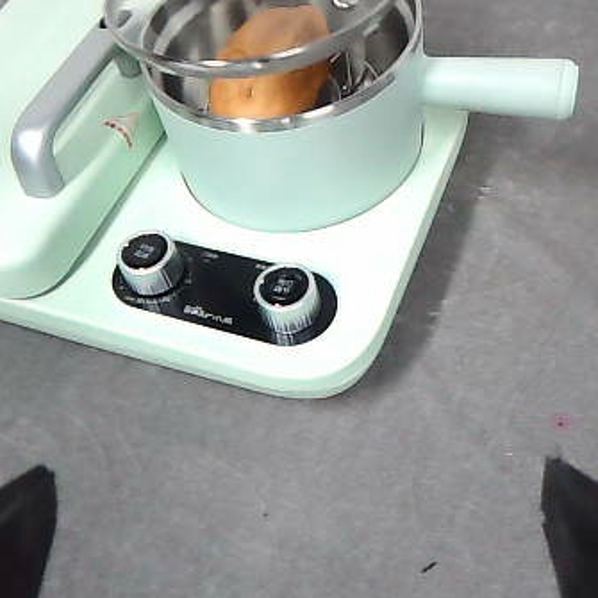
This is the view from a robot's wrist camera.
> Sweeping your eyes across this photo in one direction, from which side, right or left, should you start so that the lid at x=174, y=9 is seen before the stubby handle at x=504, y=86?
left
> In the camera image, does the lid fail to be on the gripper's right?
yes
> From the camera, which is not to the right of the other, the stubby handle or the orange-brown potato?
the orange-brown potato
